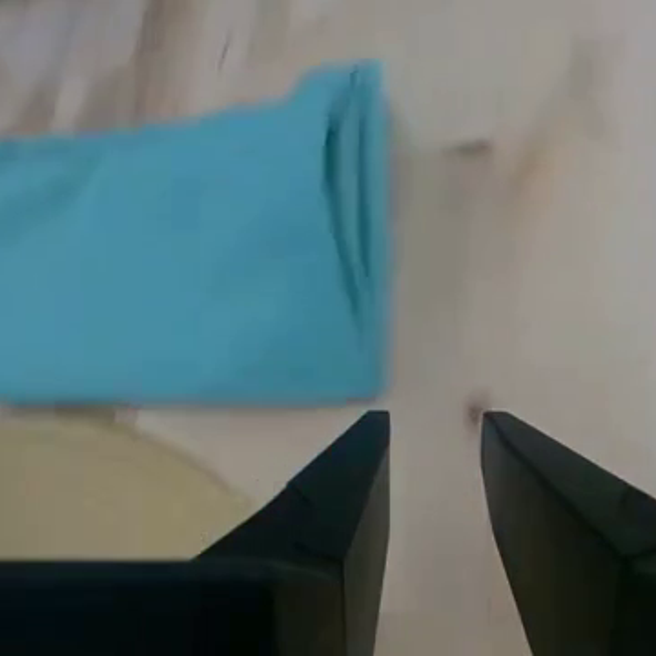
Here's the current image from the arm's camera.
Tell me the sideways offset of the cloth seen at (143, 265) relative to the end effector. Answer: 108 mm left, more or less.
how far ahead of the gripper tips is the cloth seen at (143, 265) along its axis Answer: 138 mm ahead.
